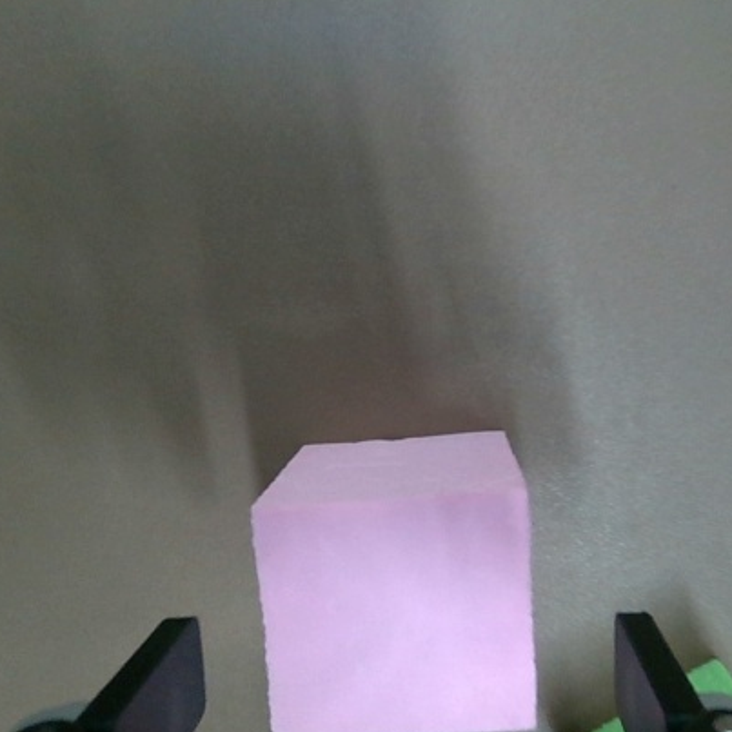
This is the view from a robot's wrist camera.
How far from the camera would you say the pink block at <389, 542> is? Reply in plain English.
In this image, the depth of the pink block at <389, 542> is roughly 15.2 cm.

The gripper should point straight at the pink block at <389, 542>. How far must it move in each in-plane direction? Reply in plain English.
In the plane at right angles to the fingers, the tool must move to align with the pink block at <389, 542> by 0.4 cm left and 2.3 cm up.

